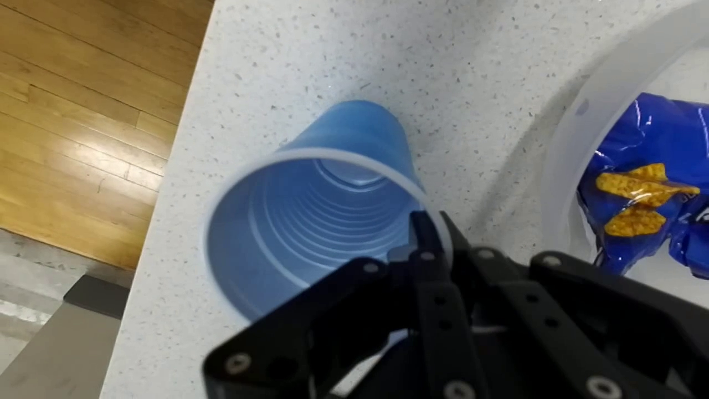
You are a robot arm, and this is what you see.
### Check whether the distance from the camera to the counter @ (177, 249) is below 13 cm. Reply YES or NO.
NO.

### Find the depth of point (142, 115). (in centimetres) Answer in a sentence.
The camera is 117.5 cm from point (142, 115).

### Looking at this photo, what's the depth of point (163, 258) in centimetres? Tell me briefly.
Depth: 29.6 cm.

### What distance separates point (681, 168) from the camera in centimetres? Tell me briefly.
Around 20.8 cm.

### Please tell me the depth of point (60, 149) as seen from the camera. (in centimetres) Tell me briefly.
About 122.3 cm from the camera.

### Let me know the depth of point (8, 286). (in centimetres) Answer in a sentence.
It's 147.0 cm away.

### What is the distance between the camera and point (355, 213) in centimetres? Tell me briefly.
22.7 cm from the camera.

### Please compute the straight-line distance between point (193, 182) and the counter @ (177, 249). (in centimetres) Tell me briefly.
Roughly 5.8 cm in a straight line.

